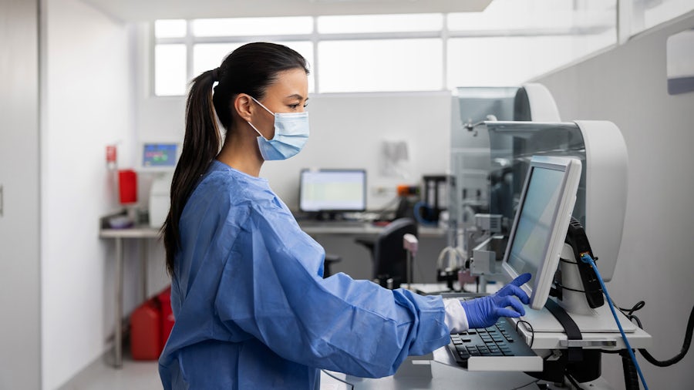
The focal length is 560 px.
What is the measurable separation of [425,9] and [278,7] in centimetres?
86

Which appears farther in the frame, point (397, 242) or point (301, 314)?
point (397, 242)

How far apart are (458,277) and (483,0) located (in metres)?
1.68

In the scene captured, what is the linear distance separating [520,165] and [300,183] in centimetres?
251

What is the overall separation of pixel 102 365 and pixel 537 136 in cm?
302

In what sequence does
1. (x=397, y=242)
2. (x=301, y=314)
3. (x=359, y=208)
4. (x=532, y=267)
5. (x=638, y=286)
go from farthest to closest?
1. (x=359, y=208)
2. (x=397, y=242)
3. (x=638, y=286)
4. (x=532, y=267)
5. (x=301, y=314)

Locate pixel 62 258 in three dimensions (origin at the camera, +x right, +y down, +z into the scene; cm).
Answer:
(-156, 35, 308)

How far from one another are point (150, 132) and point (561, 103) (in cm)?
311

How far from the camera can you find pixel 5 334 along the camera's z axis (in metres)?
2.66

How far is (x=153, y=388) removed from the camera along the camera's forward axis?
322 centimetres

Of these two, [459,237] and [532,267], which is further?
[459,237]

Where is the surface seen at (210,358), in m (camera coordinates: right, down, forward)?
(-0.27, 0.33, 1.13)

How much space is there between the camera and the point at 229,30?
4520 mm

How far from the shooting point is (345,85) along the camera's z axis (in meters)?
4.57

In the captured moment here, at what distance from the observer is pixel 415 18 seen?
14.8ft

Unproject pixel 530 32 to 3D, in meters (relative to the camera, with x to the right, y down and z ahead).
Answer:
(1.05, -0.92, 3.20)

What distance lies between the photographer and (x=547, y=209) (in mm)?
1228

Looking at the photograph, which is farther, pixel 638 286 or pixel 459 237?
pixel 459 237

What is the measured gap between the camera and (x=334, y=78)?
457 cm

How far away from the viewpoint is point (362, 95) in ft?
14.5

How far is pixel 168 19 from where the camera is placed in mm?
3557

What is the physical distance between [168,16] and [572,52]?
2.39 metres

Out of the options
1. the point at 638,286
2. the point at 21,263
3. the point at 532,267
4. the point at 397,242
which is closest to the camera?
the point at 532,267
